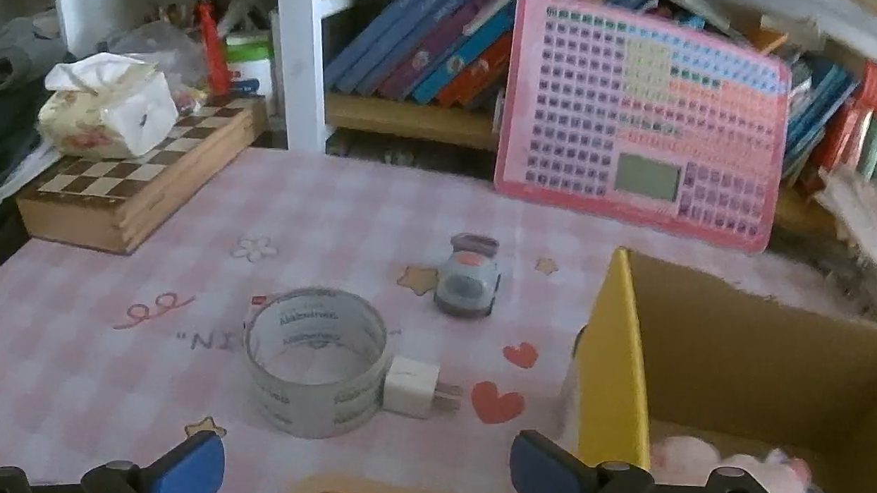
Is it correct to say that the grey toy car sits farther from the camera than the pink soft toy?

yes

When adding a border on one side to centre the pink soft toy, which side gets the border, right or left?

right

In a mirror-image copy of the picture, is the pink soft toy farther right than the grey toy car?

no

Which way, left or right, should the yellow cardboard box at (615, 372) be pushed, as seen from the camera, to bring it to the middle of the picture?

left

